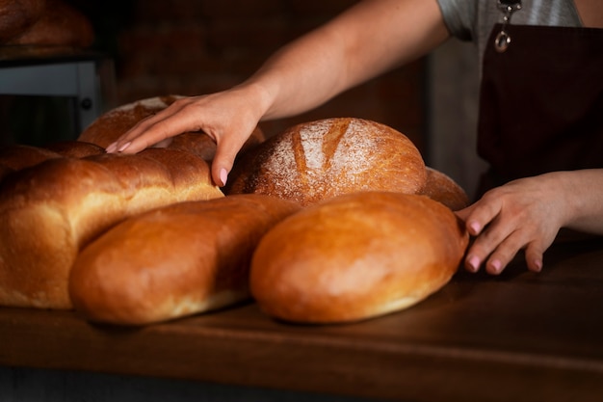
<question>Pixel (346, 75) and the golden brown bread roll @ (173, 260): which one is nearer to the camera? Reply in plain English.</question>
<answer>That would be the golden brown bread roll @ (173, 260).</answer>
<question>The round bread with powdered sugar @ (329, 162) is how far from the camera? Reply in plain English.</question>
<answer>1.44 metres or so.</answer>
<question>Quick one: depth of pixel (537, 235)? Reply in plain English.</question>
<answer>Depth: 1.27 metres.</answer>
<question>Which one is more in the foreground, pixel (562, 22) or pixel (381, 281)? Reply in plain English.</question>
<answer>Pixel (381, 281) is closer.</answer>
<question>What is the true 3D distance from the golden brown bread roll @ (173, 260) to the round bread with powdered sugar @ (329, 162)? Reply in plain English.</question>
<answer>Somewhere around 0.38 metres.</answer>
